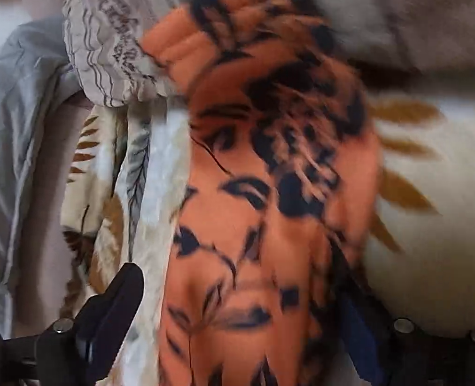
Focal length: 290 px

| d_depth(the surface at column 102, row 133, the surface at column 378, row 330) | 307 mm |
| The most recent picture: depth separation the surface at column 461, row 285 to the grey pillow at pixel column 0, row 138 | 233 mm |
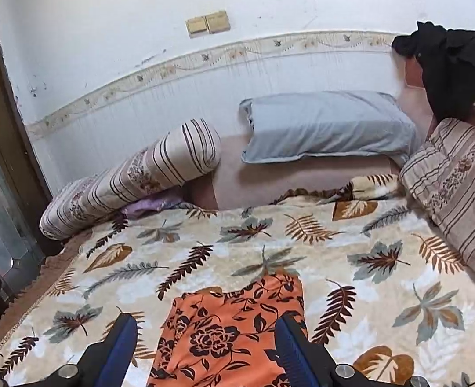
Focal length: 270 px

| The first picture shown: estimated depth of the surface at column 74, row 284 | 386 mm |
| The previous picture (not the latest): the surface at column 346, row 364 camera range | 92 mm |
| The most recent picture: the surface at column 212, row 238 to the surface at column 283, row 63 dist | 760 mm |
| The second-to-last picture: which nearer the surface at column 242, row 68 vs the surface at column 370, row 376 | the surface at column 370, row 376 |
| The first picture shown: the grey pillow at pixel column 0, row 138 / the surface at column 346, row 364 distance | 454 mm |
